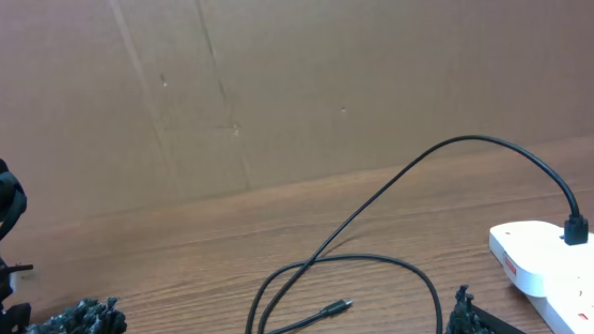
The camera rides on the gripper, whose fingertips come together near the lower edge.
**Quick check: fingertips to the black connector at column 576, row 233, along the approach axis, how far? Say it as you would aloud.**
fifteen centimetres

**lateral delta fingertips to the black connector at column 576, row 233
Say it as you would aloud.**
right: twenty-two centimetres

